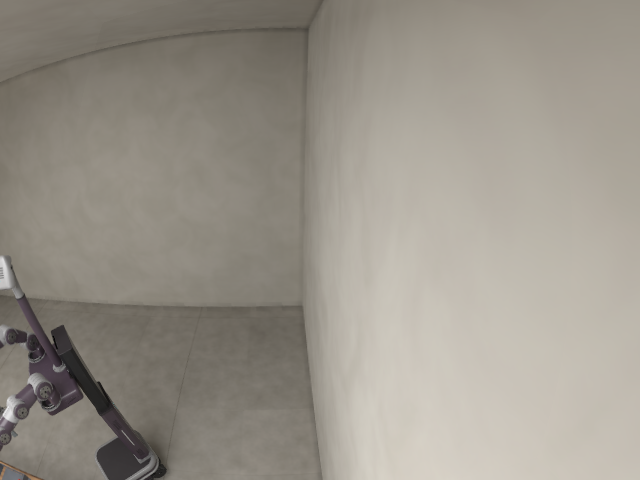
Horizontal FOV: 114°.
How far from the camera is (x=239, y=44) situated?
2.31 metres

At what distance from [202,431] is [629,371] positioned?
2.78m

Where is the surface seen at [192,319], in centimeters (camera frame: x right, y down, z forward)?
(-143.6, 89.5, 335.2)

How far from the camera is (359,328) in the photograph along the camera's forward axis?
844 millimetres

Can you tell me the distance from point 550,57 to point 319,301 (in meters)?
1.76

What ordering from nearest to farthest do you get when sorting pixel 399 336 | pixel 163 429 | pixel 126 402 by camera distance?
pixel 399 336, pixel 163 429, pixel 126 402

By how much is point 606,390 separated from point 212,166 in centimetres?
302.2

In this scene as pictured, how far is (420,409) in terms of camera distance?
1.404ft

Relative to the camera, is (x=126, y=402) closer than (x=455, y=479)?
No

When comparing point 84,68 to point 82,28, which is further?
point 84,68

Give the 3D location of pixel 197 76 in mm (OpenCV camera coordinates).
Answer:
(-1059, -1413, 2393)

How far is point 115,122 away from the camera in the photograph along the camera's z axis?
2458 mm

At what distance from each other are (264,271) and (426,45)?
318.5cm

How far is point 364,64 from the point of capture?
706 millimetres

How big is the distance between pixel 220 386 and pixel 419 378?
104.35 inches

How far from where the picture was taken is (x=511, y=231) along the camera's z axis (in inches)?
9.78

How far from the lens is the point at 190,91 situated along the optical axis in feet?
8.03

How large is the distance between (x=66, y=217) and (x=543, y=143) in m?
3.99

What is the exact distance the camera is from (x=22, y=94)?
208.2 centimetres

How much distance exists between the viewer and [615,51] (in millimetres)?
112

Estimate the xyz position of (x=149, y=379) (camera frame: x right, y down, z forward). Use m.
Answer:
(-1.616, 1.322, 2.554)

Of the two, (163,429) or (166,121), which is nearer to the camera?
(163,429)

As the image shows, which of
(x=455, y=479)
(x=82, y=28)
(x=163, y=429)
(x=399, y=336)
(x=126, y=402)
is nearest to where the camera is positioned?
(x=455, y=479)
